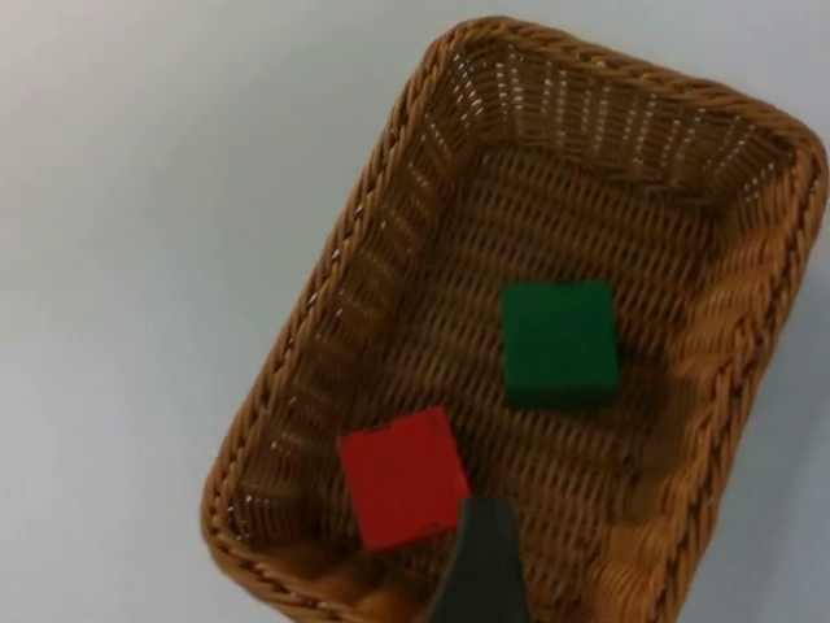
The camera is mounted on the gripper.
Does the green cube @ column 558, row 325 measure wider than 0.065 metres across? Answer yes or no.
no
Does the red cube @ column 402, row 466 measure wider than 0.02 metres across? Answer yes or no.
yes
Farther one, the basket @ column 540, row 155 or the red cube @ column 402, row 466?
the basket
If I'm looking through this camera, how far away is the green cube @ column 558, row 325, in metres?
0.343 metres
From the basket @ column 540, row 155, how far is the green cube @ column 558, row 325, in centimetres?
12.1 centimetres
